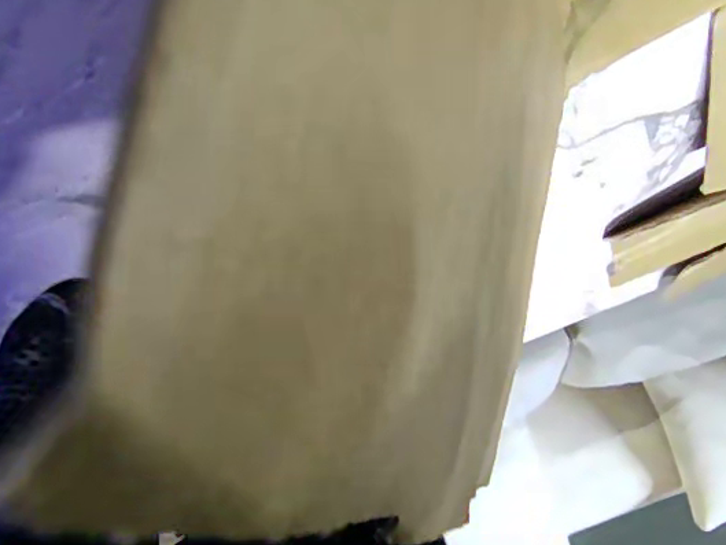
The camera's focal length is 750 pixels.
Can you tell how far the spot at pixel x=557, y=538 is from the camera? approx. 64.5 cm
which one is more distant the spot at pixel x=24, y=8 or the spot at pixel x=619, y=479 the spot at pixel x=619, y=479
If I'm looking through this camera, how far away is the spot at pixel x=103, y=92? approx. 12.9 cm
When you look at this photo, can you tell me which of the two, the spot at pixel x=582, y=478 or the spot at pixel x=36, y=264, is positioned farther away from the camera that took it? the spot at pixel x=582, y=478
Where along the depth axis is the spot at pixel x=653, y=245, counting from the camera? approx. 34.3 cm
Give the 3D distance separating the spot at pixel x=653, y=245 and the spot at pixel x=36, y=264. approx. 27.1 cm
